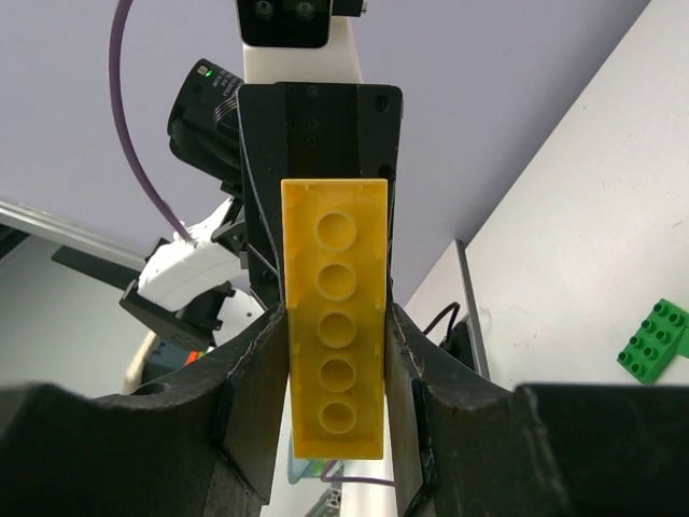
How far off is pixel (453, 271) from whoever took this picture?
73.2 cm
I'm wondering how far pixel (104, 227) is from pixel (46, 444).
94.1 cm
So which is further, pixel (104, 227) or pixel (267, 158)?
pixel (104, 227)
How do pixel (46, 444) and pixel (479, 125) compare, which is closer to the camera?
pixel (46, 444)
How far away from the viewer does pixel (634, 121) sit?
44.5 cm
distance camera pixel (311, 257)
12.9 cm
